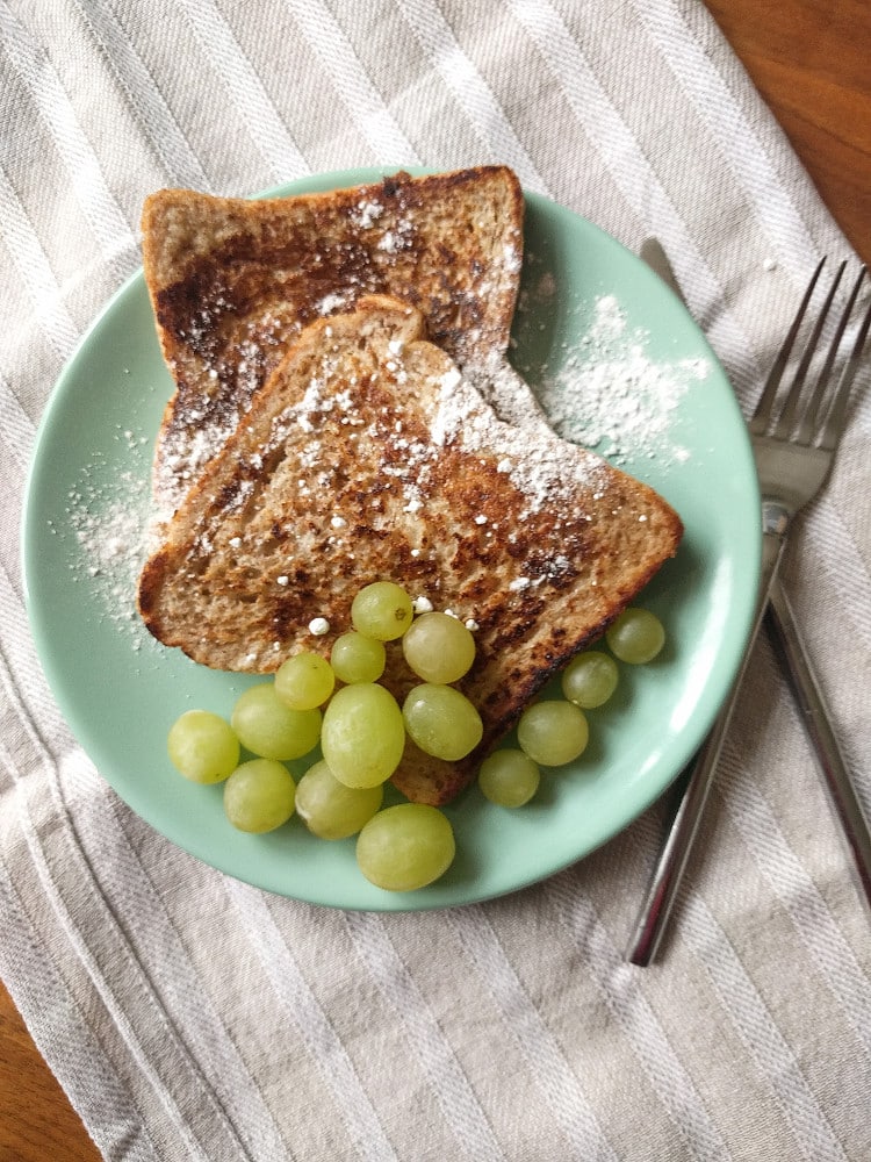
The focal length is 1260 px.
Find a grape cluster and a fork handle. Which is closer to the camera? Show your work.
Grape cluster: pixel (383, 734), depth: about 32.7 cm
Fork handle: pixel (697, 791), depth: about 36.9 cm
Compare the depths: 32.7 < 36.9
Closer: grape cluster
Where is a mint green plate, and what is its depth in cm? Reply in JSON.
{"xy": [546, 350], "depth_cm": 36.4}
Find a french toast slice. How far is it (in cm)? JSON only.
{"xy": [403, 519], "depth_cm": 35.1}
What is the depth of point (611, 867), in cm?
37.8
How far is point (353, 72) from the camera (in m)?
0.389
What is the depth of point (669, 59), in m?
0.382
